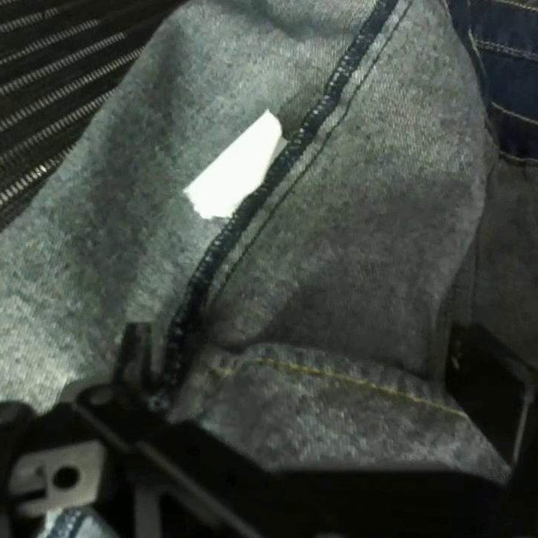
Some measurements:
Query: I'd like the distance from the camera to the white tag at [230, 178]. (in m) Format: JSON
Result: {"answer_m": 0.187}
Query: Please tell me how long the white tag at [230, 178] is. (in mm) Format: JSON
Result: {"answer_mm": 42}
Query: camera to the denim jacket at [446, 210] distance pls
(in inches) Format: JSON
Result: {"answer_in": 7.3}
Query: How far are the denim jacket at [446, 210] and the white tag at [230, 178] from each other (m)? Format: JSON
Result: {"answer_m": 0.074}
